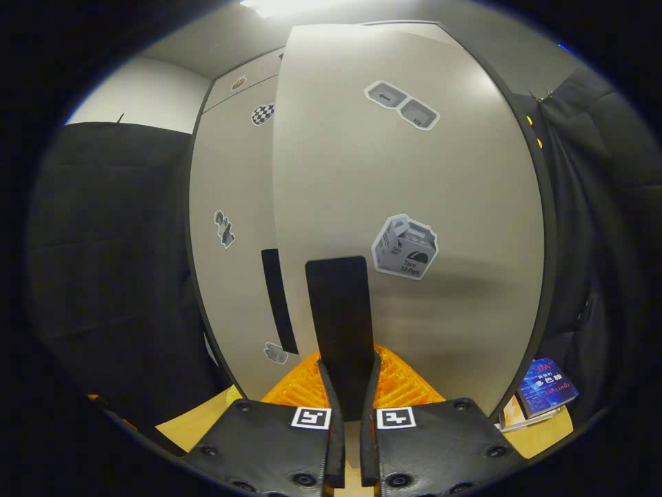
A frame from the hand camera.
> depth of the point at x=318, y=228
Roughly 15 cm from the viewpoint.
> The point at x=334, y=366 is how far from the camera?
12 cm from the camera.
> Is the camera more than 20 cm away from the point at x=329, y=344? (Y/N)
N
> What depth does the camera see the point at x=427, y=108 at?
Approximately 13 cm.
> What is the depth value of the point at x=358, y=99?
Looks like 14 cm.
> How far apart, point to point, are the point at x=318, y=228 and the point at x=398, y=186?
About 6 cm, straight-line.
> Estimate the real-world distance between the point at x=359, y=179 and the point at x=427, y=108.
I get 9 cm.
